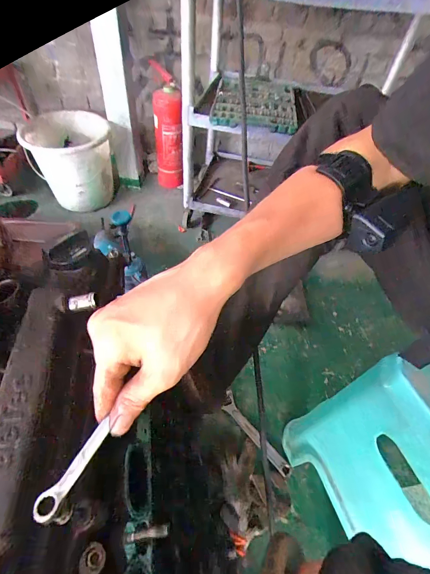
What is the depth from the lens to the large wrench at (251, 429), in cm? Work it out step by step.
Opposite edges: (225, 398), (286, 476)
Physical size across the line of sight: about 26.2 cm
Size in the image = sqrt((286 - 225)^2 + (476 - 398)^2) = 99 px
Focal length: about 300 px
Distance = focal length * physical size / size in the image = 300 * 26.2 / 99 = 79.4 cm
